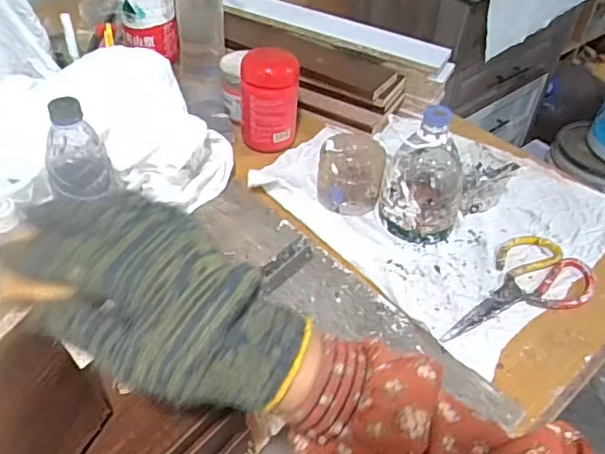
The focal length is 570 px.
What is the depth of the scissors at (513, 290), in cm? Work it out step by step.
Opposite edges: (441, 336), (592, 295)
Physical size across the view: about 18.5 cm
Size in pixels = sqrt((592 - 441)^2 + (336 - 295)^2) = 156 px
Distance = focal length * physical size / size in pixels = 570 * 18.5 / 156 = 67.6 cm
